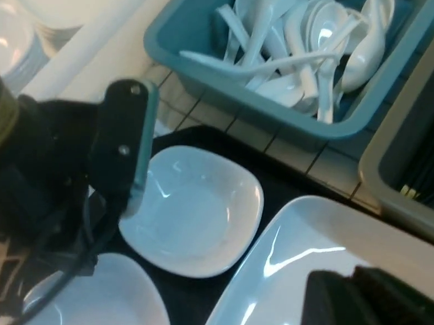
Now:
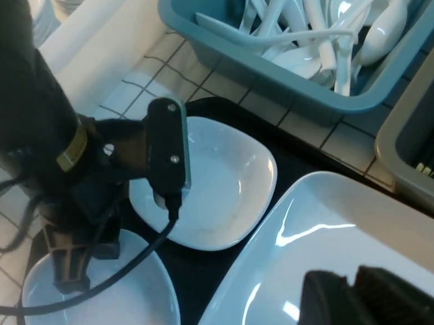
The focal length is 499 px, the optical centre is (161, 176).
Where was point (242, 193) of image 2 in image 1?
[231, 220]
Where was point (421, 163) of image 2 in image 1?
[405, 186]
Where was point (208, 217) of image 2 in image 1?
[198, 244]
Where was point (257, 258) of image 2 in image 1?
[248, 284]
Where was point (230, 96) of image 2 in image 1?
[216, 124]
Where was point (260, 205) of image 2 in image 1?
[248, 231]
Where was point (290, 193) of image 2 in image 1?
[279, 218]
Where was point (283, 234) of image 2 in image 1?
[272, 259]
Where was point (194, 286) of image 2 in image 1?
[187, 313]
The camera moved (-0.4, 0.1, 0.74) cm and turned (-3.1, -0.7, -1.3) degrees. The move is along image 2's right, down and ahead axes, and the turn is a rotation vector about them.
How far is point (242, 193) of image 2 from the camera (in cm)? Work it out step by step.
Same point in image 1: (231, 220)
Lens distortion: small
With the camera's turn undone = (231, 220) rotated by (3.1, 0.7, 1.3) degrees = (236, 195)
Disparity in x = 236 - 242 = -6 px, too small to triangulate
Depth by eye: about 47.1 cm
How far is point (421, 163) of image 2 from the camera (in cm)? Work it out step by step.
Same point in image 1: (405, 186)
Lens distortion: small
With the camera's turn undone = (405, 186) rotated by (3.1, 0.7, 1.3) degrees = (413, 165)
Disparity in x = 413 - 421 = -8 px, too small to triangulate
Depth by eye: about 45.9 cm
